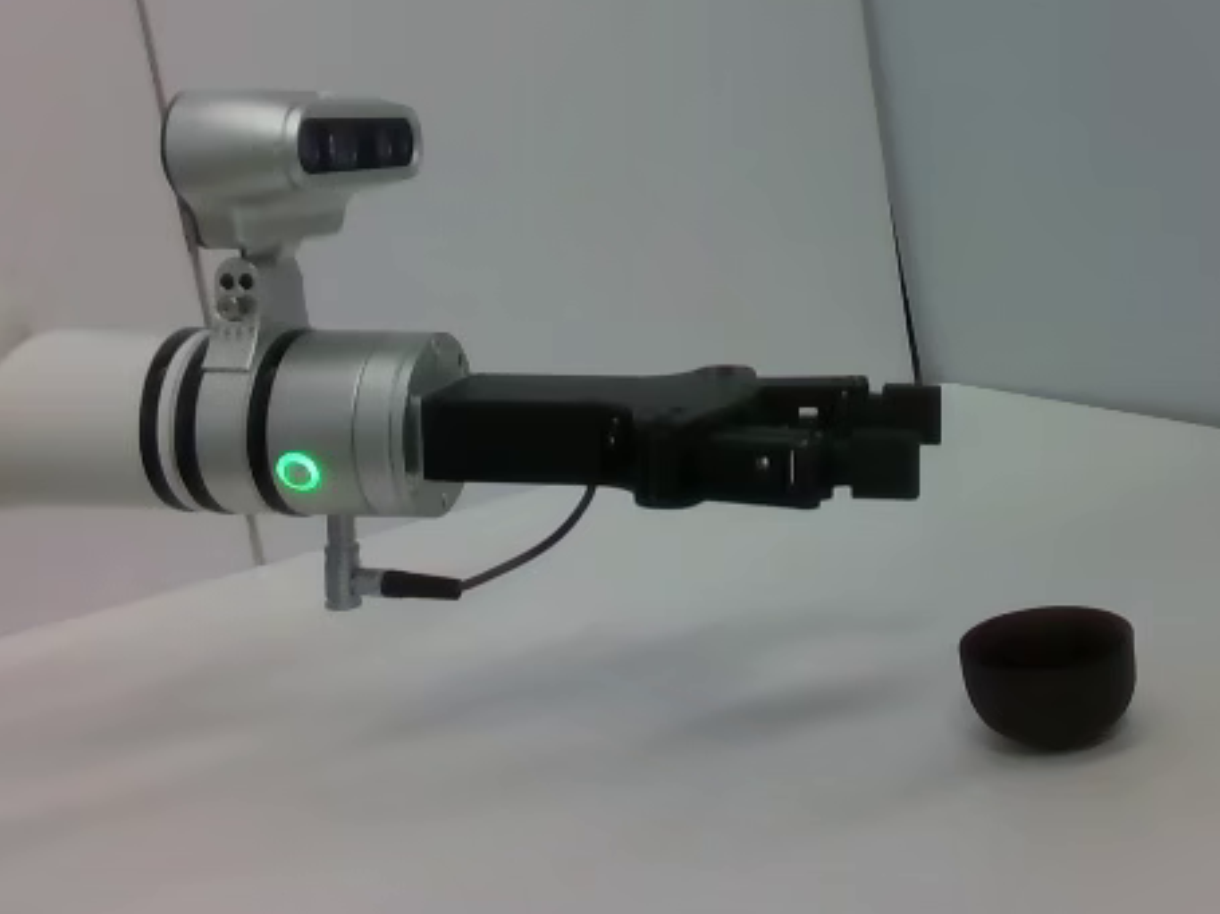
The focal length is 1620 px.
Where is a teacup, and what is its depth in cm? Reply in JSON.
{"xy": [1047, 676], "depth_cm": 46.3}
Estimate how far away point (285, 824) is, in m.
0.514
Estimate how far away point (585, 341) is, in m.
0.922
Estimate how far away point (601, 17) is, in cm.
91.3
